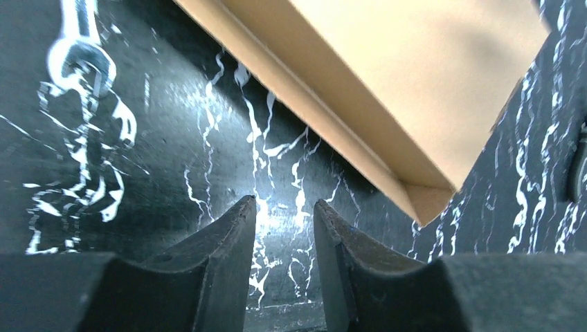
Operator: whats the distance gripper tips -> the box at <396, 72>
Report lengths in inches. Leave out the unit.
Robot: 4.9
Operator: Hey, is the wrench at <76, 48> within 4 inches of your fingertips right now?
Robot: No
